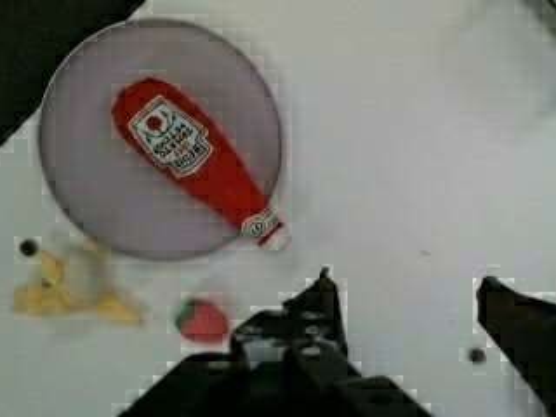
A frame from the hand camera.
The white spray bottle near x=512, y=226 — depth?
I don't see a white spray bottle.

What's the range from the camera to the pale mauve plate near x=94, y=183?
The camera is 56.7cm from the pale mauve plate near x=94, y=183.

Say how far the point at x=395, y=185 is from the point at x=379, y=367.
Best guess: 19.4cm.

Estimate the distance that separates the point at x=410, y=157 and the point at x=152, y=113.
Looks like 27.0cm.

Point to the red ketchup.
x=191, y=157

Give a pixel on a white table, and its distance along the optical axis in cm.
x=416, y=131, 57.0cm

